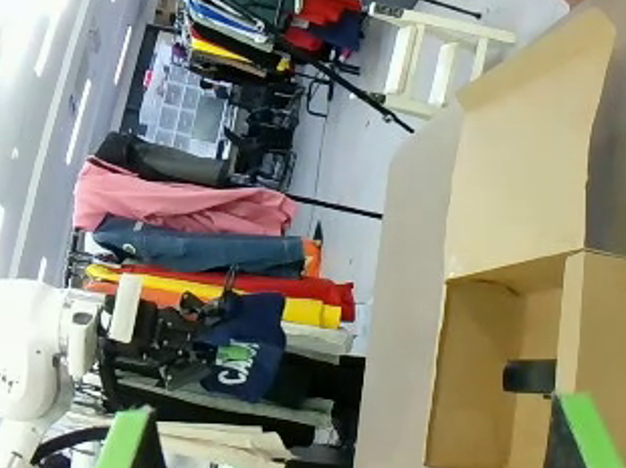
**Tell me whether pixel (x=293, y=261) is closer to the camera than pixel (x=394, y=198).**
No

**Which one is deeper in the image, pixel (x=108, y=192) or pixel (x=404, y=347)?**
pixel (x=108, y=192)

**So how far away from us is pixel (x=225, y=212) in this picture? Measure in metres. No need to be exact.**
2.3

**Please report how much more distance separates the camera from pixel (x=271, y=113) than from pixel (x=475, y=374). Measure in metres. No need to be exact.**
5.3

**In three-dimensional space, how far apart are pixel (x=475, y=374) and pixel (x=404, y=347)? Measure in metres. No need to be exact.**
0.3

